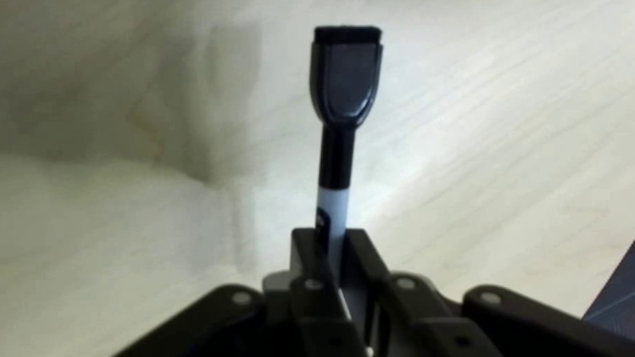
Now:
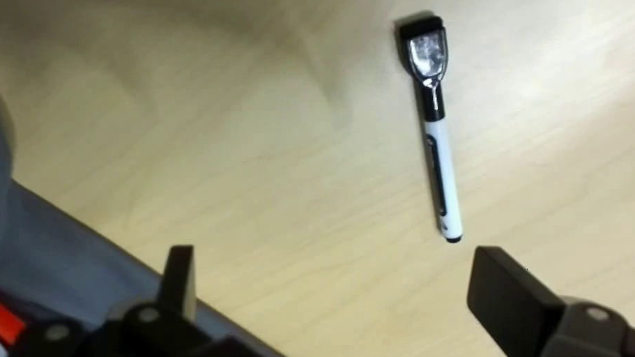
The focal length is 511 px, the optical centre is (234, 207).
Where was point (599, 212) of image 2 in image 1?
hidden
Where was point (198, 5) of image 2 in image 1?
out of view
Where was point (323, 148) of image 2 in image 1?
[68, 252]
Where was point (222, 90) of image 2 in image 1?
out of view
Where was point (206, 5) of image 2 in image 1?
out of view
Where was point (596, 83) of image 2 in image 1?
[357, 197]
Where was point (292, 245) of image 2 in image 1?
out of view
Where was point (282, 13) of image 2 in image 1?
[11, 84]
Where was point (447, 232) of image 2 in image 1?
out of view
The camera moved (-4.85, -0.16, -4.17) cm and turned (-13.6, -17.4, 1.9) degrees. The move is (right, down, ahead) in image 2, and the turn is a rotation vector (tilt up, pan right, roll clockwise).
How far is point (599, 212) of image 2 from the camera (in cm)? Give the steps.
Same point in image 1: hidden, so can't triangulate
Depth: about 27.8 cm
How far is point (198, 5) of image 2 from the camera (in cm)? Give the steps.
Same point in image 1: out of view, so can't triangulate
Depth: about 23.2 cm
